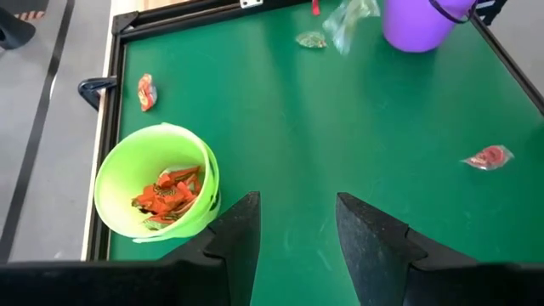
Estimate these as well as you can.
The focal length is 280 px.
In the gripper's forward direction, the gap from the tips to the lime basket at (158,191) measures 258 mm.
